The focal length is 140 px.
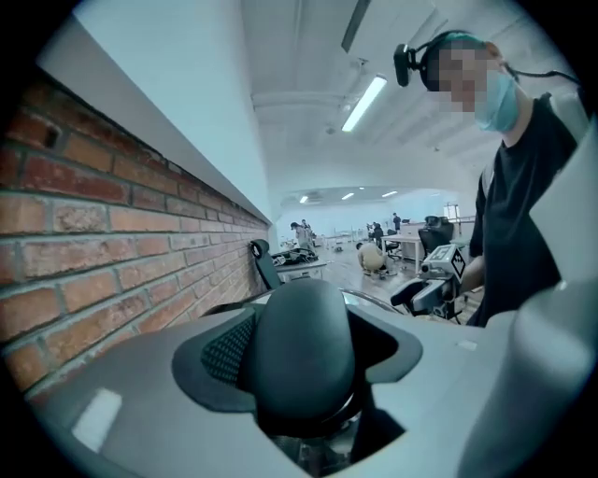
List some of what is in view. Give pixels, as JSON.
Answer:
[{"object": "lid handle", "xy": [304, 360]}]

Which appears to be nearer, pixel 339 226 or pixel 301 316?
pixel 301 316

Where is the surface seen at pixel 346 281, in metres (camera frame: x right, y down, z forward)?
(1.044, 0.928, 2.909)

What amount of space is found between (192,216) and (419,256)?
3.466m

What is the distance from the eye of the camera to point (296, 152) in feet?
9.373

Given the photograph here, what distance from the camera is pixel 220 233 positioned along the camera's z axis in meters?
0.681

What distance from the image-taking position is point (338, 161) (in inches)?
117.94

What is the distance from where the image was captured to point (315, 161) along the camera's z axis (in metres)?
2.946

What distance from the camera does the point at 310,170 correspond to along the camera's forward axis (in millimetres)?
2979

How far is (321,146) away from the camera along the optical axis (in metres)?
2.890

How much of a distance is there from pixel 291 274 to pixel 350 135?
3.385 m

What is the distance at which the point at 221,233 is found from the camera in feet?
2.312

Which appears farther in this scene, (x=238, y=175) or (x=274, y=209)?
(x=274, y=209)

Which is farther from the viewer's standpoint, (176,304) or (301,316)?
(176,304)

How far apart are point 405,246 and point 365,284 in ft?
5.341

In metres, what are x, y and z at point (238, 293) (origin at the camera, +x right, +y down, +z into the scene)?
(-0.370, 0.340, 0.804)

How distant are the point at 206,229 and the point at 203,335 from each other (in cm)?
60.7

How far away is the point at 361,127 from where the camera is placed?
2518 mm
